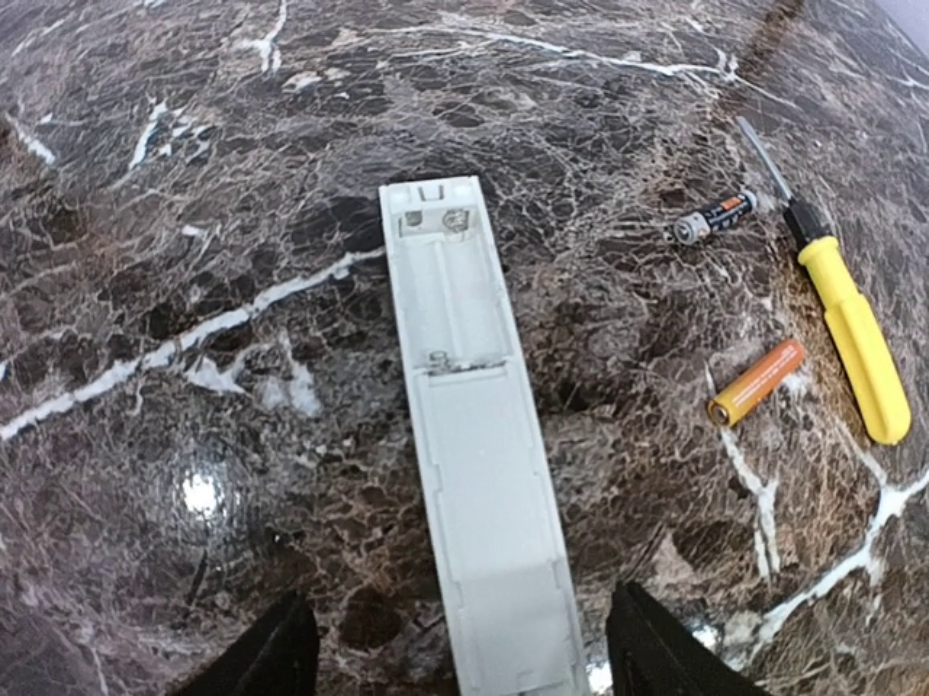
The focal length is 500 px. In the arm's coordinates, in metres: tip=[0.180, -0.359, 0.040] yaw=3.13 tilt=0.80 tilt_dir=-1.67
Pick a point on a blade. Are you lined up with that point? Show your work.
Blade: at (743, 123)
Where the gripper would land, going straight down: (462, 610)
Gap right in the image ≈ 0.138 m
Gap up in the image ≈ 0.182 m
Image right, in the arm's axes = (cos(yaw), sin(yaw)) = (cos(3.13), sin(3.13)) = (-1.000, 0.012)
Image up, in the arm's axes = (-sin(yaw), cos(yaw)) = (-0.012, -1.000)
Move = gap right * image right + gap up * image up = 0.138 * (-1.000, 0.012) + 0.182 * (-0.012, -1.000) = (-0.140, -0.180) m
Target = tip + move = (0.180, -0.359) + (-0.140, -0.180) = (0.040, -0.539) m
Distance to move = sqrt((-0.140)^2 + (-0.180)^2) = 0.228 m
Lined up (within 0.02 m)? 0.228 >= 0.02, so no
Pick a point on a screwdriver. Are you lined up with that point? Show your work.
Screwdriver: at (857, 334)
Where the gripper would land, going straight down: (462, 610)
Gap right in the image ≈ 0.146 m
Gap up in the image ≈ 0.071 m
Image right, in the arm's axes = (cos(yaw), sin(yaw)) = (cos(3.13), sin(3.13)) = (-1.000, 0.012)
Image up, in the arm's axes = (-sin(yaw), cos(yaw)) = (-0.012, -1.000)
Move = gap right * image right + gap up * image up = 0.146 * (-1.000, 0.012) + 0.071 * (-0.012, -1.000) = (-0.147, -0.069) m
Target = tip + move = (0.180, -0.359) + (-0.147, -0.069) = (0.033, -0.428) m
Distance to move = sqrt((-0.147)^2 + (-0.069)^2) = 0.162 m
Lined up (within 0.02 m)? 0.162 >= 0.02, so no
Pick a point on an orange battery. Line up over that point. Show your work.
Orange battery: at (741, 398)
Where the gripper would land, going straight down: (462, 610)
Gap right in the image ≈ 0.088 m
Gap up in the image ≈ 0.051 m
Image right, in the arm's axes = (cos(yaw), sin(yaw)) = (cos(3.13), sin(3.13)) = (-1.000, 0.012)
Image up, in the arm's axes = (-sin(yaw), cos(yaw)) = (-0.012, -1.000)
Move = gap right * image right + gap up * image up = 0.088 * (-1.000, 0.012) + 0.051 * (-0.012, -1.000) = (-0.089, -0.050) m
Target = tip + move = (0.180, -0.359) + (-0.089, -0.050) = (0.091, -0.409) m
Distance to move = sqrt((-0.089)^2 + (-0.050)^2) = 0.102 m
Lined up before moving (within 0.02 m)? 0.102 >= 0.02, so no
